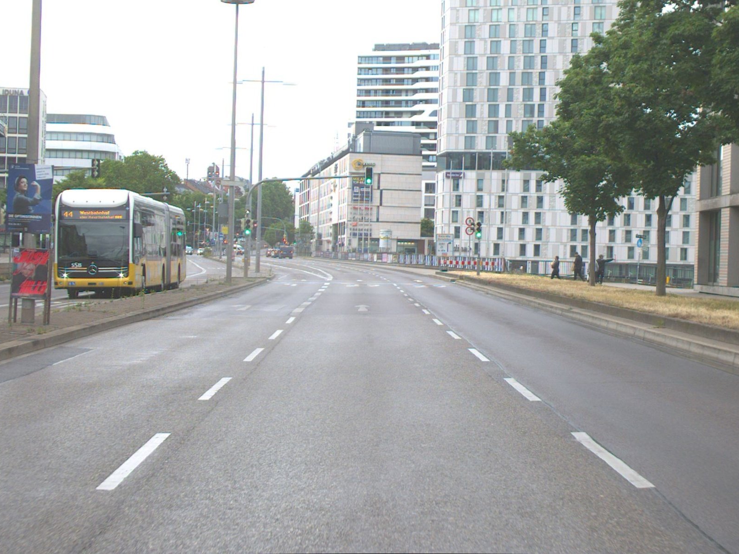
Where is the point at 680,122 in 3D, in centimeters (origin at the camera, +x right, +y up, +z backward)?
(927, 458, -4717)

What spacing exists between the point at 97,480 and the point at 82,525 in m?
1.73

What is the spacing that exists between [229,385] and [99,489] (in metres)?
8.53

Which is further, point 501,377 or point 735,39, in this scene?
point 735,39

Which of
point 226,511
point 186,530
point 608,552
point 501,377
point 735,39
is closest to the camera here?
point 608,552

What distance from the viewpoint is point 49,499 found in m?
9.93

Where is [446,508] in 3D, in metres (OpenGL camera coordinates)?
(0.47, -1.41, -9.70)

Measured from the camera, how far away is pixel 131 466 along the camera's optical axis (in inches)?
446

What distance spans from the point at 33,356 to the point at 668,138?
31293 millimetres

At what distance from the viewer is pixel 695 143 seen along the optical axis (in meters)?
52.0

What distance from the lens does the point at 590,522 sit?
924cm

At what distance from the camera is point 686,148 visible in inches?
2043

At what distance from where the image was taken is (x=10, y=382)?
18.5 m

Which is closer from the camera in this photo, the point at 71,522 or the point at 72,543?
the point at 72,543

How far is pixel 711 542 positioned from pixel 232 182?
59.2 meters

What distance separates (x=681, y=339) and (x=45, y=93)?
38.4ft

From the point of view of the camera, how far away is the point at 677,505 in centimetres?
966

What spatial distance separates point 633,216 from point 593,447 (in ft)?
177

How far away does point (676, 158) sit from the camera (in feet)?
163

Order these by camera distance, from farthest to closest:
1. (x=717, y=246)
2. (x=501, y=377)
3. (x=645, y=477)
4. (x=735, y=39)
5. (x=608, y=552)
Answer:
(x=717, y=246) > (x=735, y=39) > (x=501, y=377) > (x=645, y=477) > (x=608, y=552)

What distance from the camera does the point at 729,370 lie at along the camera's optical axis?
22193 millimetres

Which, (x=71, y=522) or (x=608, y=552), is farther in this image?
(x=71, y=522)

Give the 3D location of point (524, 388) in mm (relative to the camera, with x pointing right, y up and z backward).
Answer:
(1835, -1311, -18682)
